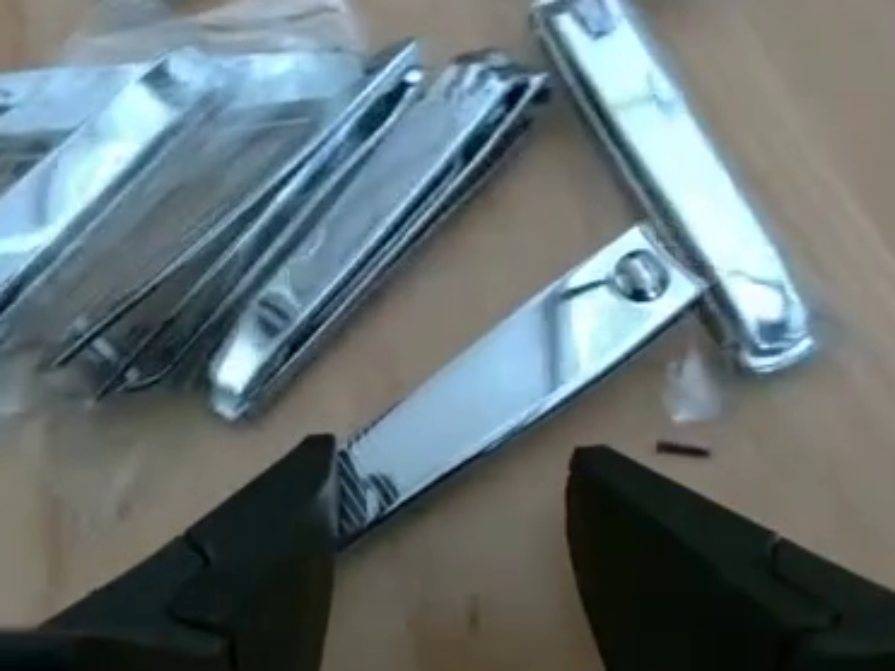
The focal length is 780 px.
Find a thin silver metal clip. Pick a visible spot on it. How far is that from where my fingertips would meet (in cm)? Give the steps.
Where the fingertips would meet: at (446, 470), depth ≈ 10.9 cm
Thin silver metal clip: at (589, 22), depth ≈ 12.5 cm
Forward = object depth - fingertip depth = 12.5 - 10.9 = 1.6 cm
Right of the fingertips ≈ 2.5 cm
Down from the fingertips ≈ -6.9 cm
Distance = √(forward² + right² + down²) = √(1.6² + 2.5² + (-6.9)²) = 7.5 cm
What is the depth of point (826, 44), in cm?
12.7
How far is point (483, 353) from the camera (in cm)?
11.0
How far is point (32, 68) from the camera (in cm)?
14.0
